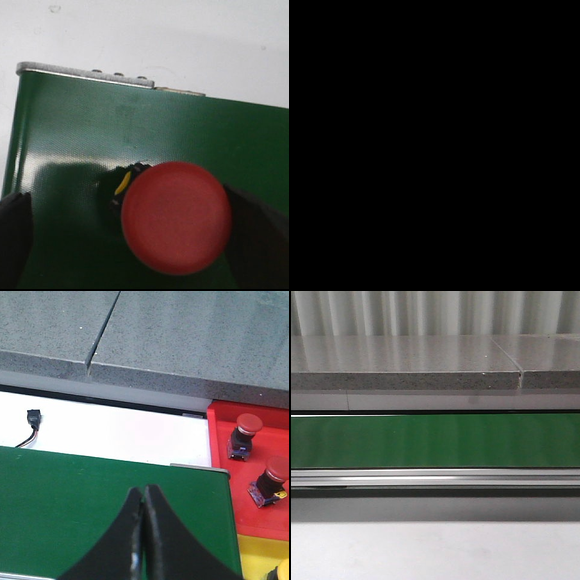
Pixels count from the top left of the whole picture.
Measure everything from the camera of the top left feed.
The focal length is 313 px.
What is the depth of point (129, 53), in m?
0.259
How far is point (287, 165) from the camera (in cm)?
19.4
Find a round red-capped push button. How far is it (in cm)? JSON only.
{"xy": [176, 217], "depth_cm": 10.9}
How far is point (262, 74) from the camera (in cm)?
27.2
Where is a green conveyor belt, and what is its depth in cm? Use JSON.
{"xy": [240, 141], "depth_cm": 19.2}
